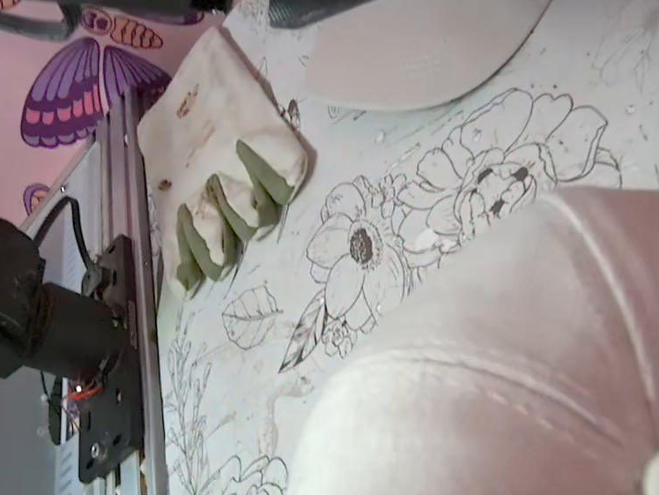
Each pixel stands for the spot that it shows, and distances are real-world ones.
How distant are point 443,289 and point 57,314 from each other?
0.389 m

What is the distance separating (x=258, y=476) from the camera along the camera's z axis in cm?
32.1

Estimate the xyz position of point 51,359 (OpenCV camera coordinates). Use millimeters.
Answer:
(-208, 79, 427)

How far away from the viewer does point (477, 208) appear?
0.293m

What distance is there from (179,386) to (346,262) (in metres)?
0.154

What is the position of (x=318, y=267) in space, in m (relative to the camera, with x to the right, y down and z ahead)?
(-0.008, 0.013, 0.353)

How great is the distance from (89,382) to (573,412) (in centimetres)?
43.3

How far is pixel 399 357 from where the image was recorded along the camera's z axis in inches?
4.00

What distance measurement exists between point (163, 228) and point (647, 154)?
34.9 centimetres

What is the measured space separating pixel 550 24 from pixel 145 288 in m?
0.342

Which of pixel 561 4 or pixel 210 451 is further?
pixel 210 451

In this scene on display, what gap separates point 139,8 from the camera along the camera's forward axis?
168mm

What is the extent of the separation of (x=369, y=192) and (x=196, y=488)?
196 mm

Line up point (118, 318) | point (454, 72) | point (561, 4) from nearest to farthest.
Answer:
1. point (561, 4)
2. point (454, 72)
3. point (118, 318)

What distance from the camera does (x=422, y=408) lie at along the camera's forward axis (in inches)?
3.68

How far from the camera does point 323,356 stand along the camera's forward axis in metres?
0.322

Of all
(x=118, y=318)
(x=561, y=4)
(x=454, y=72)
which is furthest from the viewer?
(x=118, y=318)

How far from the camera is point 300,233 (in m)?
0.376

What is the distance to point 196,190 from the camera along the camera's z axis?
0.466 metres

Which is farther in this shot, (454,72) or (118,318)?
(118,318)

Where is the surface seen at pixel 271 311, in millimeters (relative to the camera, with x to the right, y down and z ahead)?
(-37, 38, 367)

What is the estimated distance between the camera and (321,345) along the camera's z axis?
0.327 metres
